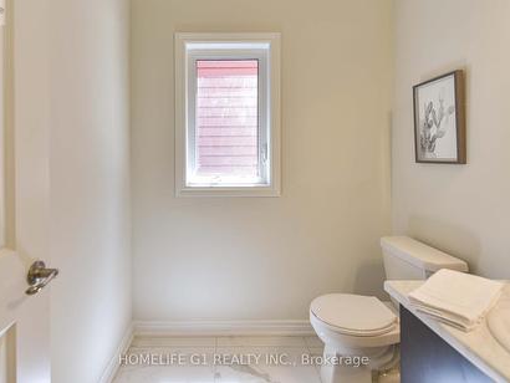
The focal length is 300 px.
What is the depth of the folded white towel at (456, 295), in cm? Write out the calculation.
Endpoints: (408, 296), (503, 284)
True size ≈ 27.0 cm
Size in pixels = √((503 - 408)² + (296 - 284)²) = 96 px
Distance = focal length × true size / size in pixels = 300 × 27.0 / 96 = 84.4 cm
